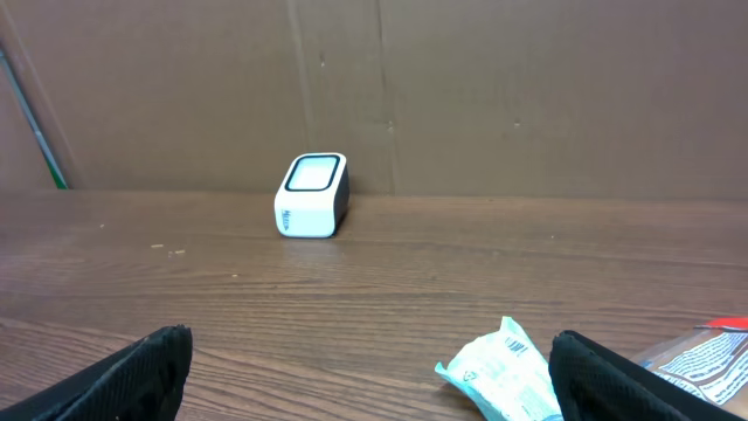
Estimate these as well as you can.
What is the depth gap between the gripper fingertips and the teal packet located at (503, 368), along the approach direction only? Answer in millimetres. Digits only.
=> 127
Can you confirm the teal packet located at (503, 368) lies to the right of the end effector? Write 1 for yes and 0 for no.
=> 1
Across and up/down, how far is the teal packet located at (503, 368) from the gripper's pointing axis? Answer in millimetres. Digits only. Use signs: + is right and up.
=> [94, -145]
